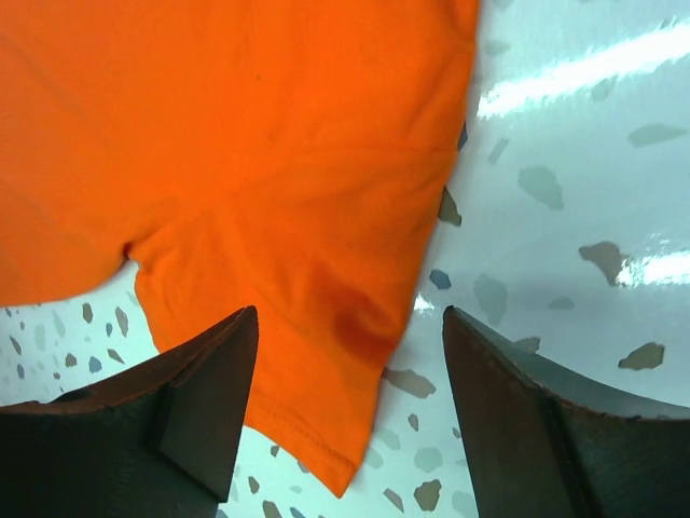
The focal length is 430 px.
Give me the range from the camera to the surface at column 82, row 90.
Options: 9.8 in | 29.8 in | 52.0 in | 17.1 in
9.8 in
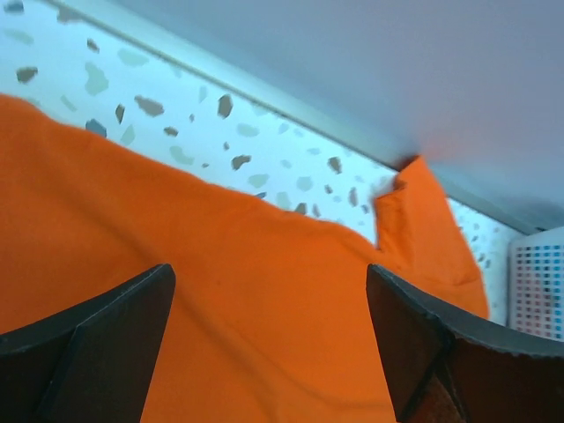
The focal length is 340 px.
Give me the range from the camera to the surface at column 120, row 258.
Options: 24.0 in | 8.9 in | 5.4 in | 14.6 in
8.9 in
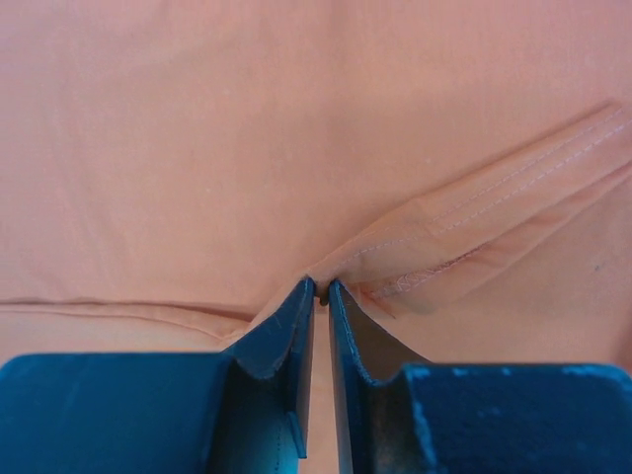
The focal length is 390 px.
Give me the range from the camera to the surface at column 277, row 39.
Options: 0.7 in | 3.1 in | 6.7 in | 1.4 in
6.7 in
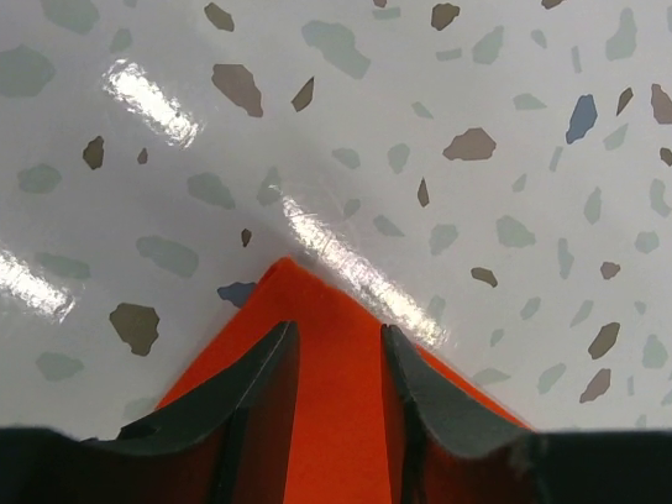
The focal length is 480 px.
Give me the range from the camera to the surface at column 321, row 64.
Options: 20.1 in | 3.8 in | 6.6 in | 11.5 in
6.6 in
